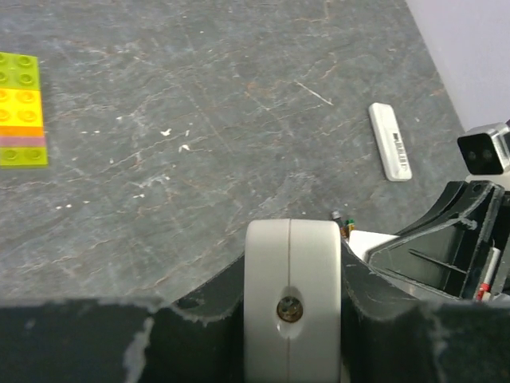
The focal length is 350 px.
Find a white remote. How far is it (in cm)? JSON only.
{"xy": [386, 127], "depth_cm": 54.5}
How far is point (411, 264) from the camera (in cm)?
26.4
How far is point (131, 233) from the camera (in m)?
0.320
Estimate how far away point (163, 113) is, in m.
0.374
